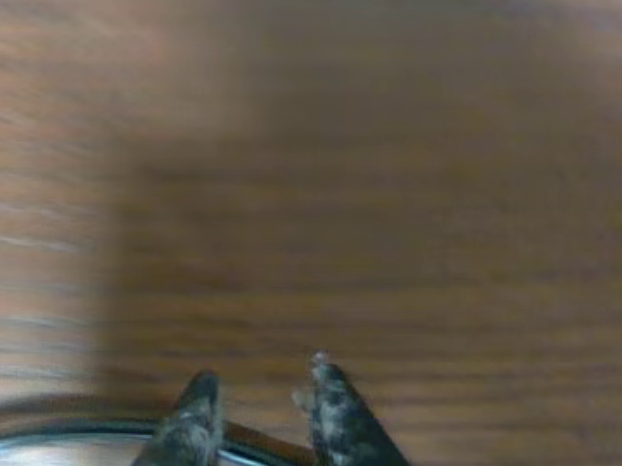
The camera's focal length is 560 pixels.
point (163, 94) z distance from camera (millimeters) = 124
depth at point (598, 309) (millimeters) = 141
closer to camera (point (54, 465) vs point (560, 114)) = point (54, 465)
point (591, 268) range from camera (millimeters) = 141
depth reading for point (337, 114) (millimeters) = 131
